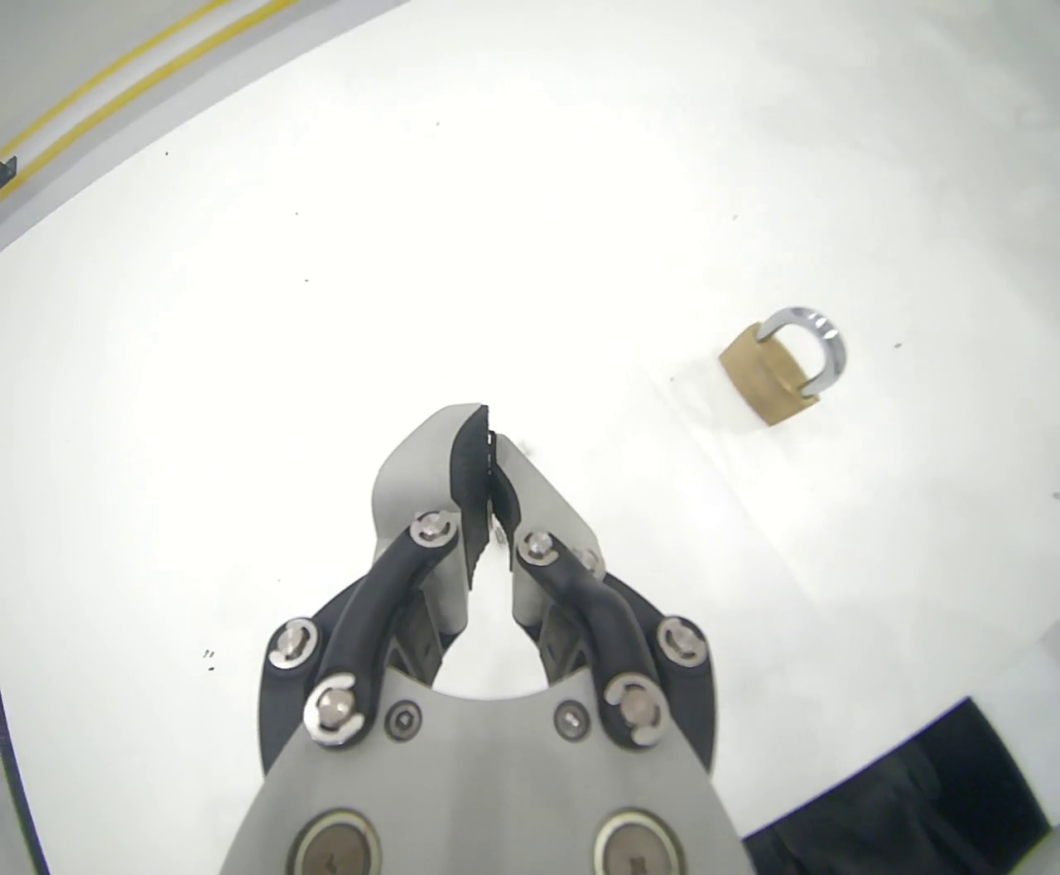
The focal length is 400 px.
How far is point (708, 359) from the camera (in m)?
0.210
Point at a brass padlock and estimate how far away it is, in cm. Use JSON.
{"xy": [759, 365], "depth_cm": 18.1}
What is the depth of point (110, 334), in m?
0.265
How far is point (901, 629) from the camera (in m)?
0.169
